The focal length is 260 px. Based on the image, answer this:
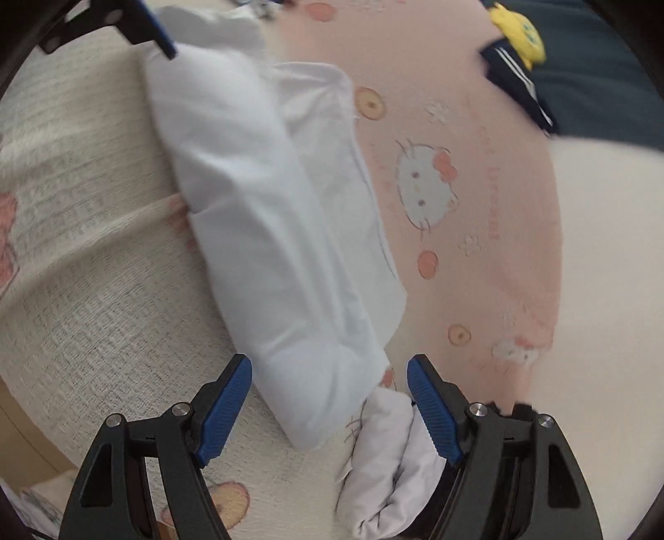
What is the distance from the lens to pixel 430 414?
7.8 centimetres

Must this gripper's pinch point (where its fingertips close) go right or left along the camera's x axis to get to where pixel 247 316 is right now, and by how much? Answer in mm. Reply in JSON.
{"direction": "left", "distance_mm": 43}

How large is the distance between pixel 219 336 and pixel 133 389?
5.9cm

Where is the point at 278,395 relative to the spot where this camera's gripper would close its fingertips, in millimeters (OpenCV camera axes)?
(-31, 26, 2)

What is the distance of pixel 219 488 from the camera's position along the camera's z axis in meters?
0.10

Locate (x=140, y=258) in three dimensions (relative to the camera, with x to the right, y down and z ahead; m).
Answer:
(-0.091, -0.013, 0.095)

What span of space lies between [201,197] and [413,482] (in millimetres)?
293

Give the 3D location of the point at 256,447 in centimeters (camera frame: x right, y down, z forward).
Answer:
(-4.8, 10.4, 13.2)

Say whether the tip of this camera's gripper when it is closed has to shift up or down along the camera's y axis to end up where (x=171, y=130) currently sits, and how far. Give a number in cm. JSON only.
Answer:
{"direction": "up", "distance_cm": 11.8}

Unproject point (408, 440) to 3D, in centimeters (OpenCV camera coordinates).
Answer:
(8.3, 16.5, 22.2)

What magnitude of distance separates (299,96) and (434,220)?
401mm

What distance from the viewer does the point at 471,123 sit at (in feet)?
1.27

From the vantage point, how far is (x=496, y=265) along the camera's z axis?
548 millimetres

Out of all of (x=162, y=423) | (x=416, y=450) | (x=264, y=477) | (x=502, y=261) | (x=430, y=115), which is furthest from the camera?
(x=502, y=261)

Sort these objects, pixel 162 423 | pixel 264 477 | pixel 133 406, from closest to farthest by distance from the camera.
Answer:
pixel 162 423 < pixel 133 406 < pixel 264 477

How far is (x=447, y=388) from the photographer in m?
0.08

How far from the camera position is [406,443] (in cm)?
22.1

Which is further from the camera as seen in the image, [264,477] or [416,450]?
[416,450]

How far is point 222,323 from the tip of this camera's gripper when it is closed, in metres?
0.06

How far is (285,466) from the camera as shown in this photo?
0.486 ft

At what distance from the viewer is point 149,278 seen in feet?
0.32

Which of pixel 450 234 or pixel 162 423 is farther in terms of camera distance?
pixel 450 234

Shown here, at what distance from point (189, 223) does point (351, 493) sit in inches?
11.09

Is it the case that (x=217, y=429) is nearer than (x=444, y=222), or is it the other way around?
(x=217, y=429)

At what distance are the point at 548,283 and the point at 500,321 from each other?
0.20m

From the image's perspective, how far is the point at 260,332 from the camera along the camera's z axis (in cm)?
12.4

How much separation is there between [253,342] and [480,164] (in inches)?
21.90
